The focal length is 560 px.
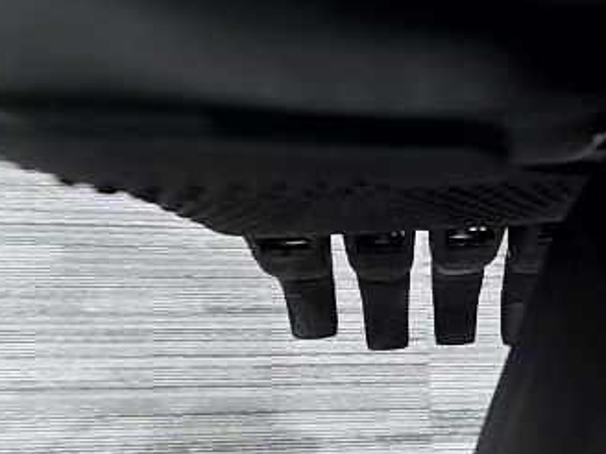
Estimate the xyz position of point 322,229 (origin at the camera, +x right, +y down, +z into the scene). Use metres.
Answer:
(0.004, 0.001, 0.098)

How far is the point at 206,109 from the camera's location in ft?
0.20

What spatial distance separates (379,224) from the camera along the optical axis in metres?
0.09

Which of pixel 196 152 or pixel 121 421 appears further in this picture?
pixel 121 421

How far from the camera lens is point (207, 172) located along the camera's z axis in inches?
2.79

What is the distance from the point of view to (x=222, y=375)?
659 mm

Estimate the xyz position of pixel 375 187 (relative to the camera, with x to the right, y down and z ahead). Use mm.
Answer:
(10, -5, 76)

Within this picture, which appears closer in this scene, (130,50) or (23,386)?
(130,50)

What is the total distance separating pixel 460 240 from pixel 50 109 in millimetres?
84

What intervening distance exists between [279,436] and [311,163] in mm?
603

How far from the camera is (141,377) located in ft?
2.18

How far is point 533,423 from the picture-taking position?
2.41 inches

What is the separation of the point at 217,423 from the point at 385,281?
52.5cm

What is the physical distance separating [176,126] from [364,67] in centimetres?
2.1

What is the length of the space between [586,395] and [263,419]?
61.5 cm

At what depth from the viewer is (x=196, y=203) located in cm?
8.8

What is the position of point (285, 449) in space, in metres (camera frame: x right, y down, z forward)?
(-0.020, 0.246, 0.614)

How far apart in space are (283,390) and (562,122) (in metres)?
0.63

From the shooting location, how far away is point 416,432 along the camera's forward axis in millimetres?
611

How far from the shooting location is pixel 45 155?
70mm

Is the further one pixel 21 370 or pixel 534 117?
pixel 21 370
